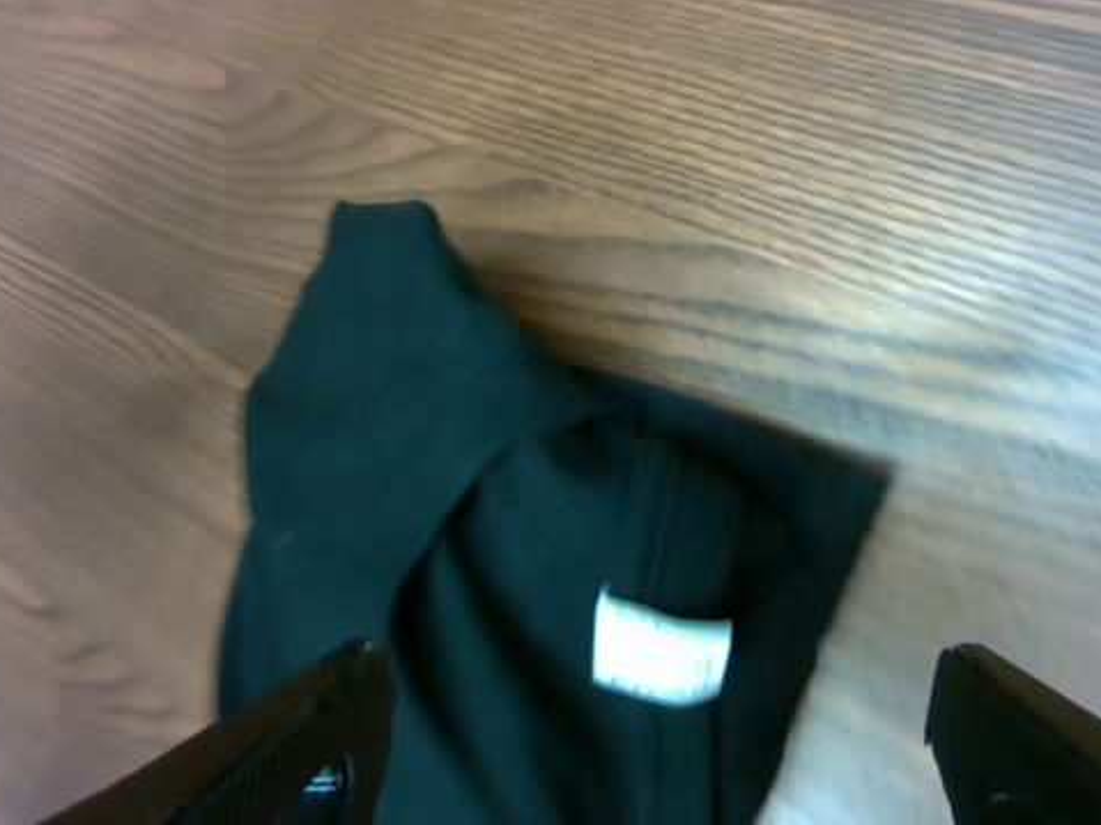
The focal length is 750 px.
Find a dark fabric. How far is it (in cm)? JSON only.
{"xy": [486, 481], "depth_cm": 19.2}
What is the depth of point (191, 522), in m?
0.35
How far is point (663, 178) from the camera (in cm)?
26.5
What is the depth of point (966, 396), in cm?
22.7
